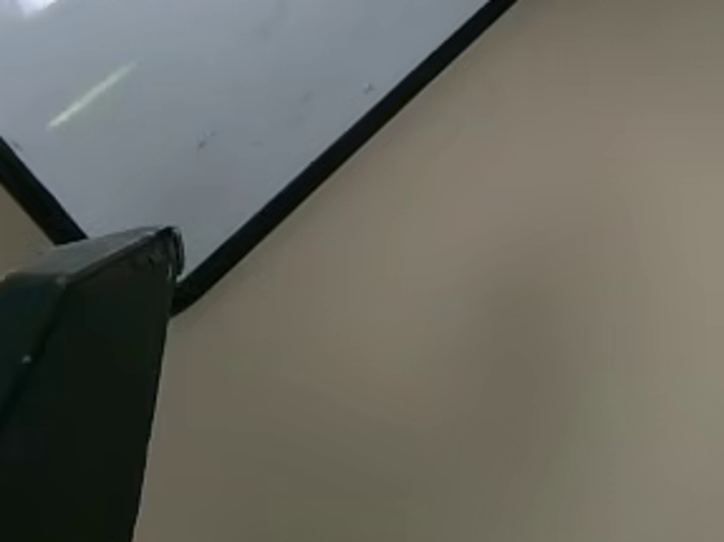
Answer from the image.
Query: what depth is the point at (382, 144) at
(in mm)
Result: 211 millimetres
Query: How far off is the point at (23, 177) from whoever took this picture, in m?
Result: 0.166 metres
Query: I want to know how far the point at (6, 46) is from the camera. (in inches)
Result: 6.5 inches
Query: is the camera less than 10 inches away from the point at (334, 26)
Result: Yes
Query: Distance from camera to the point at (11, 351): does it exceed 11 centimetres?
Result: No
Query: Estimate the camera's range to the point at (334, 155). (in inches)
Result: 7.9 inches
